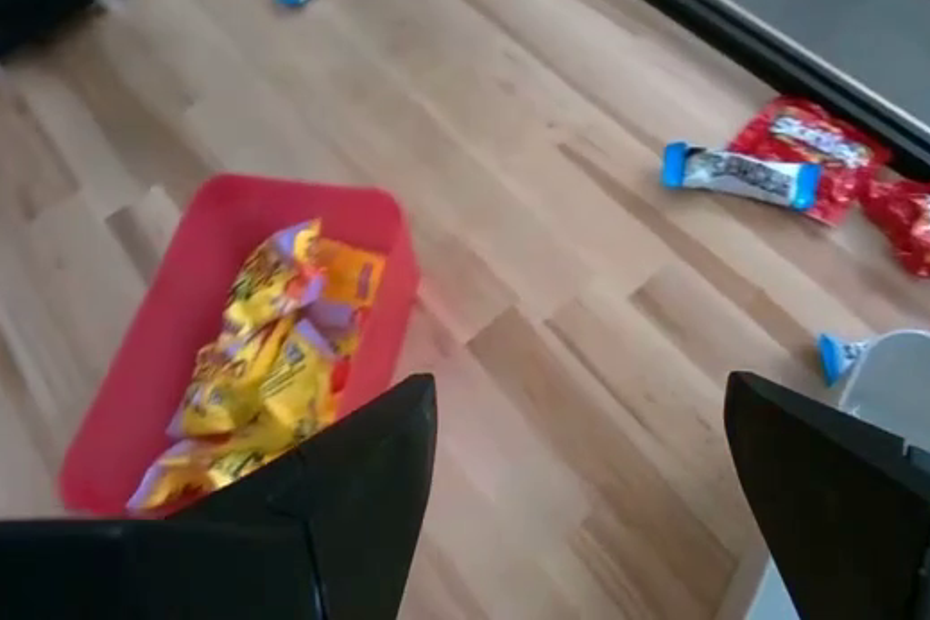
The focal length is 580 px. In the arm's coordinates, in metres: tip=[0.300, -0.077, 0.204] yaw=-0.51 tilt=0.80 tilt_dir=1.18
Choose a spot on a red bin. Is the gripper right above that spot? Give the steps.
Red bin: at (242, 208)
Where the gripper would land: (605, 505)
Error right in the picture ≈ -0.205 m
Error up in the picture ≈ 0.162 m
Picture right, in the arm's axes = (cos(yaw), sin(yaw)) = (cos(-0.51), sin(-0.51)) = (0.873, -0.488)
Picture up, in the arm's axes = (-sin(yaw), cos(yaw)) = (0.488, 0.873)
Move = error right × picture right + error up × picture up = -0.205 × (0.873, -0.488) + 0.162 × (0.488, 0.873) = (-0.100, 0.241) m
New position = tip + move = (0.300, -0.077) + (-0.100, 0.241) = (0.200, 0.164) m
Distance to move = √((-0.100)² + 0.241²) = 0.261 m
Lined up (within 0.02 m)? 0.261 ≥ 0.02, so no
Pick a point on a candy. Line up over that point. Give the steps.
Candy: at (792, 135)
Where the gripper would land: (605, 505)
Error right in the picture ≈ 0.129 m
Error up in the picture ≈ 0.221 m
Picture right, in the arm's axes = (cos(yaw), sin(yaw)) = (cos(-0.51), sin(-0.51)) = (0.873, -0.488)
Picture up, in the arm's axes = (-sin(yaw), cos(yaw)) = (0.488, 0.873)
Move = error right × picture right + error up × picture up = 0.129 × (0.873, -0.488) + 0.221 × (0.488, 0.873) = (0.220, 0.130) m
New position = tip + move = (0.300, -0.077) + (0.220, 0.130) = (0.520, 0.053) m
Distance to move = √(0.220² + 0.130²) = 0.256 m
Already lined up (within 0.02 m)? 0.256 ≥ 0.02, so no
